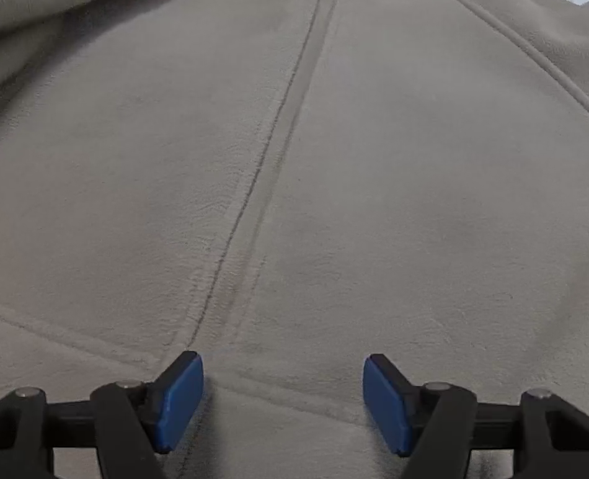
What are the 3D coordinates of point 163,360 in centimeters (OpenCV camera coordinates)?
(-4.9, 4.5, 16.4)

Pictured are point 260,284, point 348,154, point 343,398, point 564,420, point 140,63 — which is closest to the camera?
point 564,420

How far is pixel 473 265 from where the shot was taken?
183mm

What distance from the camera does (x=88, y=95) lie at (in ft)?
0.78

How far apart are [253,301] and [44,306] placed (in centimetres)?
9.0

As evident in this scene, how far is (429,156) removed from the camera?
21.4cm

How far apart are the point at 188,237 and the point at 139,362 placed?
5.7cm

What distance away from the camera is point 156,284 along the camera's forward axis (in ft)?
0.59

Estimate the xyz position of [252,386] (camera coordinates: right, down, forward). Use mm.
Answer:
(-15, 52, 159)

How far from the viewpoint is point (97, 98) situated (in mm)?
237

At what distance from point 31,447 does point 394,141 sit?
0.20m

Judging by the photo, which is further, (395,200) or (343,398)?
(395,200)

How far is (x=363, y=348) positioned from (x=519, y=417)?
8.9cm

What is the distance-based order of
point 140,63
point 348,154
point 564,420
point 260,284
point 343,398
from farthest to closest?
1. point 140,63
2. point 348,154
3. point 260,284
4. point 343,398
5. point 564,420

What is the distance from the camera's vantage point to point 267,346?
16.8cm

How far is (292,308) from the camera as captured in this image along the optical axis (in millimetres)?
175

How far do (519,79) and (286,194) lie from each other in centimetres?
16.0

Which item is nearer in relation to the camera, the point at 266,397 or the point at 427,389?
the point at 427,389

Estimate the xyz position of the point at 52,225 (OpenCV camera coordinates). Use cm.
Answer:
(-11.3, -0.7, 19.6)

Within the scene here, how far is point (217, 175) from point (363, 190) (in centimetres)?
6.6

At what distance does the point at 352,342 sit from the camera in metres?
0.17

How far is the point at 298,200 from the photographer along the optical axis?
200 millimetres

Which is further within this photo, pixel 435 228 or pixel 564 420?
pixel 435 228
